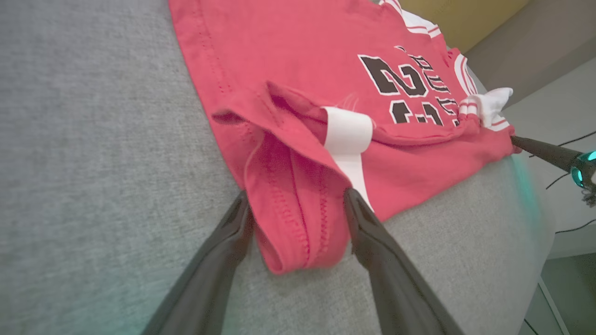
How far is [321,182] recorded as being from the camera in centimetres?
10.7

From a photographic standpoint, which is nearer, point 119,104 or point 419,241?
point 119,104

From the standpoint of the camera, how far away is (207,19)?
13.0 centimetres

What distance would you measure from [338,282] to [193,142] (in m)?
0.10

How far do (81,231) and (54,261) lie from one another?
0.42 inches

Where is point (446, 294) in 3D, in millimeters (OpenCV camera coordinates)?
(103, 81, 155)

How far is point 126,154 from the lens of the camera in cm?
8.6

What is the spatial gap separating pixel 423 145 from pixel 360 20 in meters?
0.15

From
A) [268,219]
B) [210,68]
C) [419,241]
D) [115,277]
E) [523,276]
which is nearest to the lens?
[115,277]

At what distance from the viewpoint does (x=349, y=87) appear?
17.1 centimetres

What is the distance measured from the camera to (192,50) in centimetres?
11.8

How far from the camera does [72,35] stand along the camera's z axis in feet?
0.30

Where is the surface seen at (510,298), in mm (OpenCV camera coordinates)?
(207, 117, 211)

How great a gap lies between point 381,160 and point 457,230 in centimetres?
10.3

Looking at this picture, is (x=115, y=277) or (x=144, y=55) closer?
(x=115, y=277)

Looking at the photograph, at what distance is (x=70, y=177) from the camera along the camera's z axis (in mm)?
74

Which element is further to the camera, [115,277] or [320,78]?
[320,78]

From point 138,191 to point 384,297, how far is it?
3.60 inches

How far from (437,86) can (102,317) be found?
1.046 feet

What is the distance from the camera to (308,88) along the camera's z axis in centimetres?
15.0

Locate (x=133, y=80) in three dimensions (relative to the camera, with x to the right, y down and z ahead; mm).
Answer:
(-73, -43, 98)

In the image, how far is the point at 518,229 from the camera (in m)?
0.27

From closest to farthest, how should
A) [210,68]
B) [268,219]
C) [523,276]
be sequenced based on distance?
[268,219], [210,68], [523,276]
